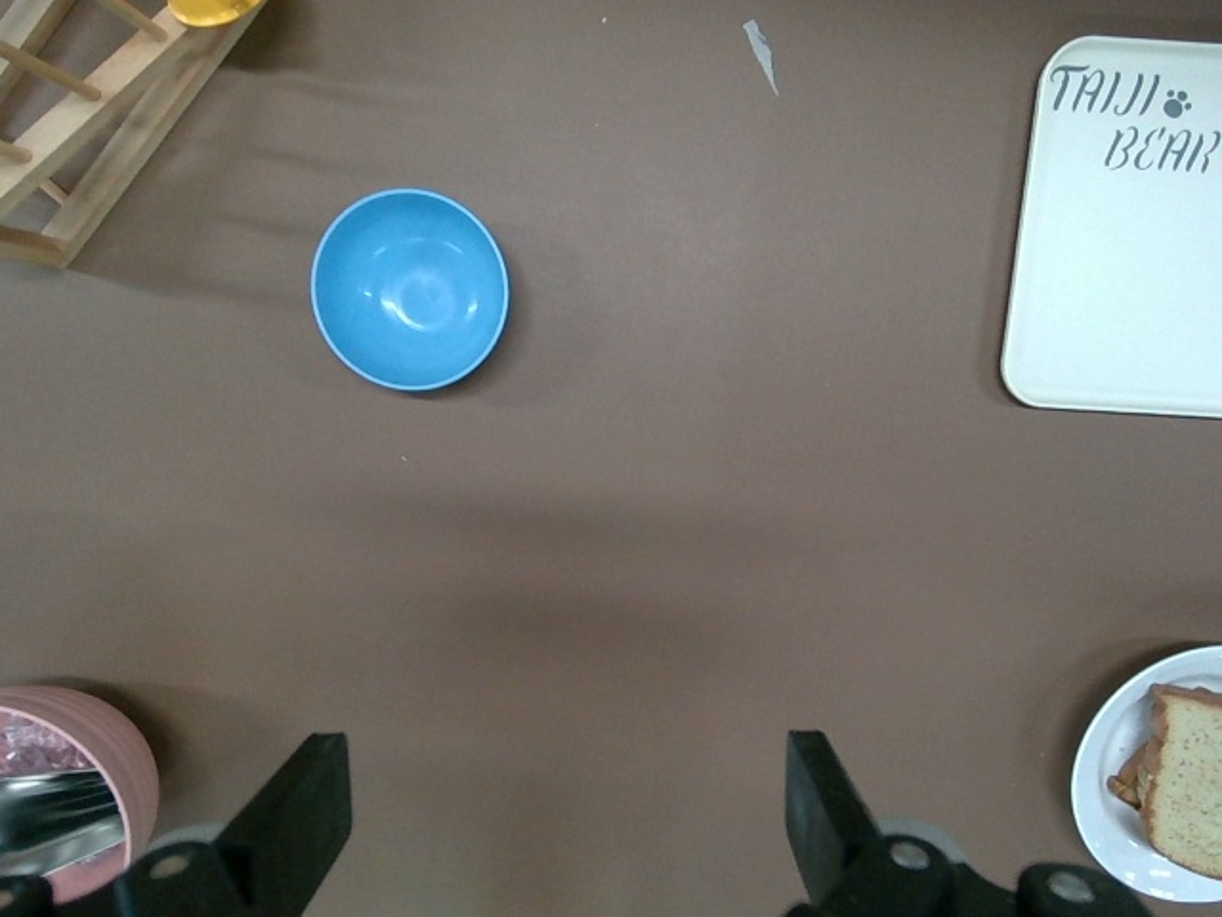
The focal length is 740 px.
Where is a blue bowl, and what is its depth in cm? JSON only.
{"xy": [409, 281], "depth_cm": 53.7}
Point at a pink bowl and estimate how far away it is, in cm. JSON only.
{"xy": [86, 721], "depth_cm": 52.5}
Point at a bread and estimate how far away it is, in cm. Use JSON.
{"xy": [1169, 782], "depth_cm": 56.2}
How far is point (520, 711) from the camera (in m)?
0.601
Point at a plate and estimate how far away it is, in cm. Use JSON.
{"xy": [1110, 826], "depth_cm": 60.5}
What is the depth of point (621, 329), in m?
0.555
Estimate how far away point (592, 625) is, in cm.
59.1
